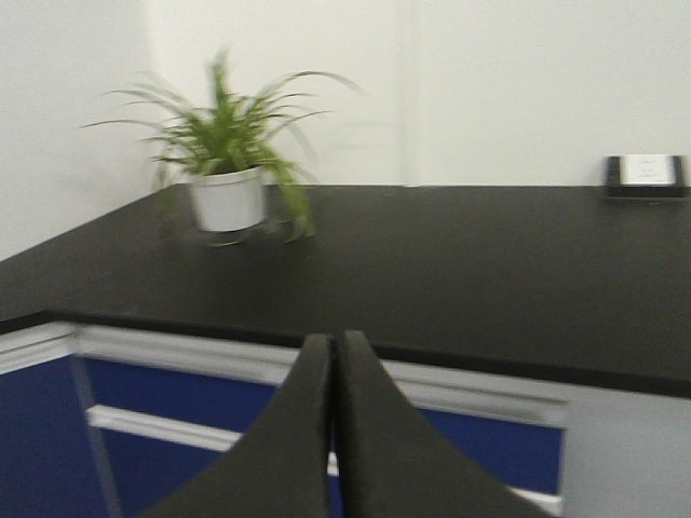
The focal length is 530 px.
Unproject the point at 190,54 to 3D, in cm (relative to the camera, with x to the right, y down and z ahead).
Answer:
(-37.8, -47.3, 138.3)

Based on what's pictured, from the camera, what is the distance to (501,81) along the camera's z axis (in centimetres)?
118.4

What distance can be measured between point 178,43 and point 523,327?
114.4 centimetres

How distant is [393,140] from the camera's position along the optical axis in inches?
51.45

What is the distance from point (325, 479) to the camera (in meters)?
0.068

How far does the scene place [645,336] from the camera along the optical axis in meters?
0.621

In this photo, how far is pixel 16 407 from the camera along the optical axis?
87.9 centimetres

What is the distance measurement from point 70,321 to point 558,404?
0.694 metres

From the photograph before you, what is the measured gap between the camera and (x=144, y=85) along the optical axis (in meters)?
1.360

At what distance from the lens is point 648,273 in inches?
30.24

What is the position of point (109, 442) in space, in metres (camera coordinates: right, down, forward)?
(-0.399, 0.364, 0.940)

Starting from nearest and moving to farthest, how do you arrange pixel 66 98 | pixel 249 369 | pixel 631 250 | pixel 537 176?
1. pixel 249 369
2. pixel 631 250
3. pixel 66 98
4. pixel 537 176

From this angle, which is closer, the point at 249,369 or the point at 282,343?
the point at 282,343

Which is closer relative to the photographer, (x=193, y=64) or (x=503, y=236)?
(x=503, y=236)

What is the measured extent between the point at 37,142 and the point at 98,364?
0.512 meters

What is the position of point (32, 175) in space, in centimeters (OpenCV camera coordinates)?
(-62.0, -12.6, 109.1)

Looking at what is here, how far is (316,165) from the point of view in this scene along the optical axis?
1396mm

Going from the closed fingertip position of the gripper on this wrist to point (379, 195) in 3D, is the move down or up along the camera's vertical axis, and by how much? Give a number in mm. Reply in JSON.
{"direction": "up", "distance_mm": 124}

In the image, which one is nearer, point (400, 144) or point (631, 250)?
point (631, 250)

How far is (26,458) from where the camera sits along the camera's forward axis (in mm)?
916

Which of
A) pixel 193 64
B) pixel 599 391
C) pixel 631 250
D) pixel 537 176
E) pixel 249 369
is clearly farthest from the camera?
pixel 193 64

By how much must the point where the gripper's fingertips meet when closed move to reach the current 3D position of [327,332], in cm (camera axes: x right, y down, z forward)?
(-1.1, 9.4, 56.4)

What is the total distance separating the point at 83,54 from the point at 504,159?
38.90 inches

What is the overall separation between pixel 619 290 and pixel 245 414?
0.564m

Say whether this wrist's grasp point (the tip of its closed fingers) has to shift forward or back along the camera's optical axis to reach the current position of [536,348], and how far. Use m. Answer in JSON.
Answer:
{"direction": "forward", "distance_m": 0.496}

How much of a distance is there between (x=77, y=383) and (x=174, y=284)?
24.5 centimetres

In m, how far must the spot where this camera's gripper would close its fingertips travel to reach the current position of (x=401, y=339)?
0.549
